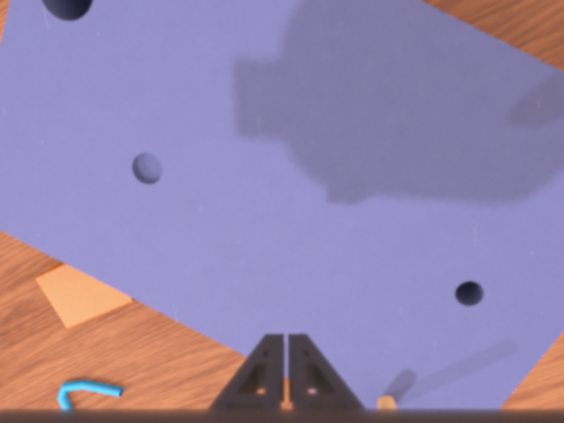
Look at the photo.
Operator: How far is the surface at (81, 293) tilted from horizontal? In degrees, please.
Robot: 0
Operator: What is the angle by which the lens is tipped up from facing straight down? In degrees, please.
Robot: 18
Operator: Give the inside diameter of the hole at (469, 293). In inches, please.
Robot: 0.4
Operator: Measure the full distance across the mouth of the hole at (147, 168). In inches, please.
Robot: 0.4
